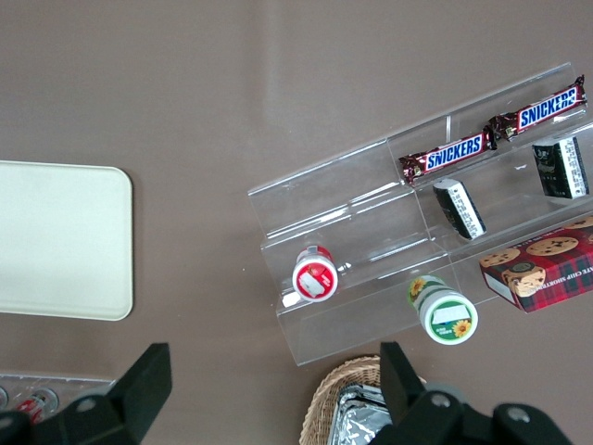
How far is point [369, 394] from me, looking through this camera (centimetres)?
54.7 cm
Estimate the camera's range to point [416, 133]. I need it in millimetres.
551 mm
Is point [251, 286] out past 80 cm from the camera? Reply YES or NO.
NO
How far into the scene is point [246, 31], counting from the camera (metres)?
0.545 m
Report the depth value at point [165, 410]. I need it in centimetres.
64.3 cm
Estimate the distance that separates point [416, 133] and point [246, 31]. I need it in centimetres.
29.3 cm
